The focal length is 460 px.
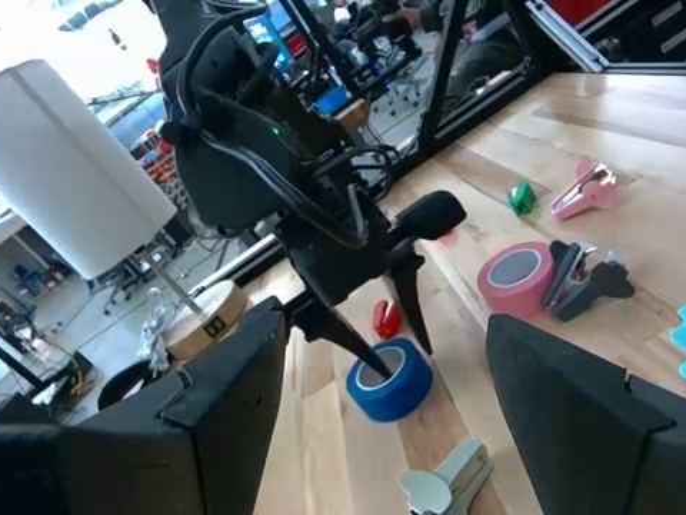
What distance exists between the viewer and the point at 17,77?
533mm

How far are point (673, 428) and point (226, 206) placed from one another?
0.228m

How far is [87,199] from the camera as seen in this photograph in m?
0.577

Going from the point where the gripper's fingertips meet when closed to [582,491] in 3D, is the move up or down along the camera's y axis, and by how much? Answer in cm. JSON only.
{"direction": "down", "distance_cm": 1.7}

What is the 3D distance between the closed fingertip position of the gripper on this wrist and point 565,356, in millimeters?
40

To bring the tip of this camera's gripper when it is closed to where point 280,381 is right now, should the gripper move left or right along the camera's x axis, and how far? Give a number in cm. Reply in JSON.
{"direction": "left", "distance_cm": 2.5}

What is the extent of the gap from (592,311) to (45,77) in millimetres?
627

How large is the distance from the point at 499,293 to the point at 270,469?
0.753ft

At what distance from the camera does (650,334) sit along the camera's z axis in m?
0.265

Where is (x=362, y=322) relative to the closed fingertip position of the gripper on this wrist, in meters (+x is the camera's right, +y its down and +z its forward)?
(0.008, 0.046, 0.363)

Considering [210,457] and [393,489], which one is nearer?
[210,457]

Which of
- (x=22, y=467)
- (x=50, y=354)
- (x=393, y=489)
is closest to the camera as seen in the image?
(x=22, y=467)

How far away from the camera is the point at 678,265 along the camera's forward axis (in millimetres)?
292

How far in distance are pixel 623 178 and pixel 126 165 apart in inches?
22.70

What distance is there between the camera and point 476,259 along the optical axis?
0.435 metres

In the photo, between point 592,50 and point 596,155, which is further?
point 592,50

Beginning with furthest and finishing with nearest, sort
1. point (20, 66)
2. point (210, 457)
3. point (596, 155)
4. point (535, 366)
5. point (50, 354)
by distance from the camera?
1. point (50, 354)
2. point (20, 66)
3. point (596, 155)
4. point (535, 366)
5. point (210, 457)

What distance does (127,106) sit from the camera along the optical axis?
4.222 meters

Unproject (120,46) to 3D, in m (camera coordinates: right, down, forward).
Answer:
(-1.952, -1.855, 4.081)

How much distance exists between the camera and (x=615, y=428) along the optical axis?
64mm

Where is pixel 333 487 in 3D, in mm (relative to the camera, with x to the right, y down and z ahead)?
(-6, 160, 320)

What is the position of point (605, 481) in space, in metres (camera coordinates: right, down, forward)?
(0.039, 0.033, 0.067)

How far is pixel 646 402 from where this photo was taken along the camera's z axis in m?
0.065

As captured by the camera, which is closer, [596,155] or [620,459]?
[620,459]

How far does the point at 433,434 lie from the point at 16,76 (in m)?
0.589

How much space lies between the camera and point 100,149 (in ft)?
1.929

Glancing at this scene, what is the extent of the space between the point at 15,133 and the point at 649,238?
0.649 metres
